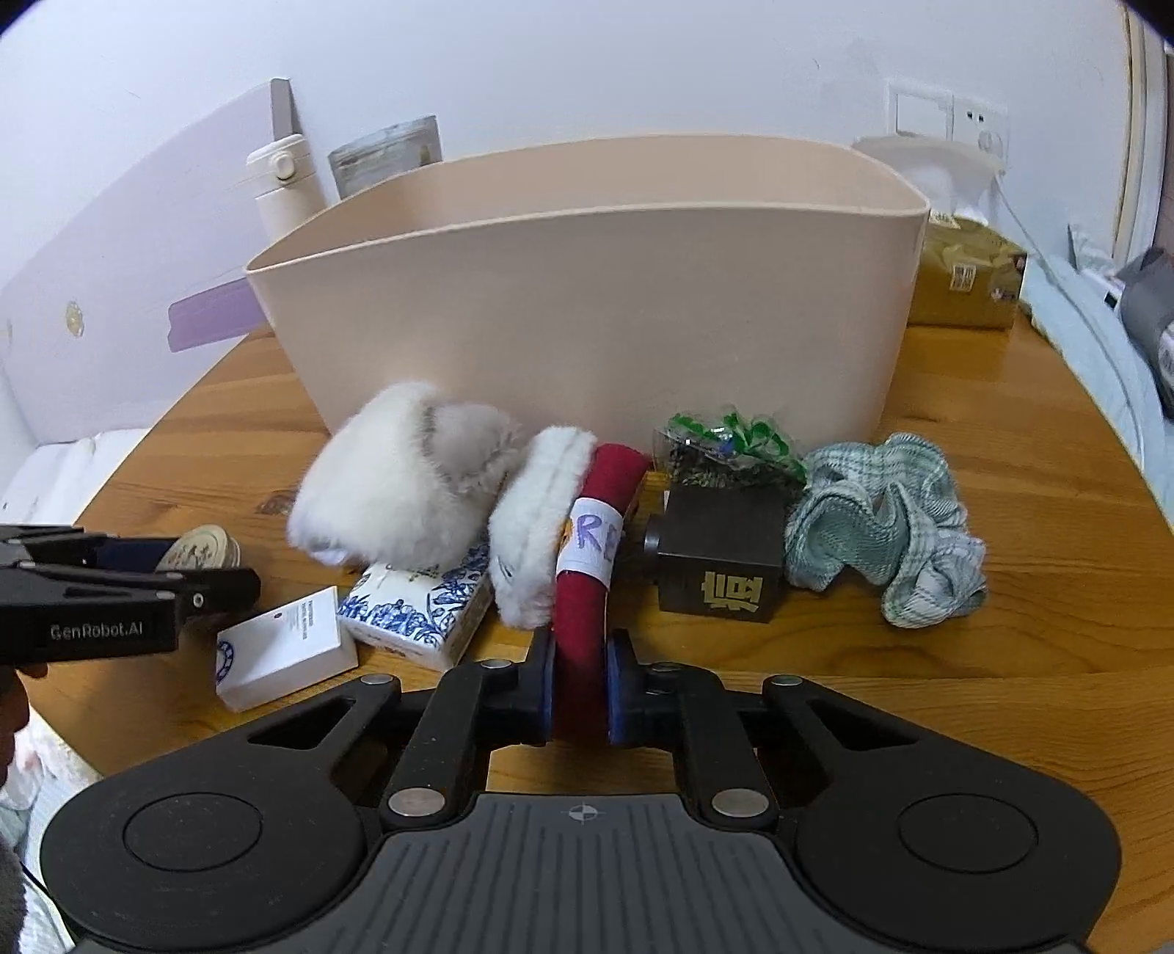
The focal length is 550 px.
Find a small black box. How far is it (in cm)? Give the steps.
Position in the image: (715, 544)
Opposite edges: (645, 549), (784, 555)
Span in the image = √((784 - 645)² + (555 - 549)²) = 139 px
Physical span ≈ 4.4 cm
Distance = focal length · physical span / span in the image = 550 · 4.4 / 139 = 17.4 cm
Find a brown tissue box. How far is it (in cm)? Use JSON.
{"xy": [972, 269], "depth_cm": 27.0}
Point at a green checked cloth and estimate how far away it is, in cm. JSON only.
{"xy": [882, 511], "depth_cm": 15.3}
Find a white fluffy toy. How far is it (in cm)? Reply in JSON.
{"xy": [401, 488], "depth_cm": 15.5}
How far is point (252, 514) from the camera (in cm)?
26.5
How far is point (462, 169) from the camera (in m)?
0.32
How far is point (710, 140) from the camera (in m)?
0.28
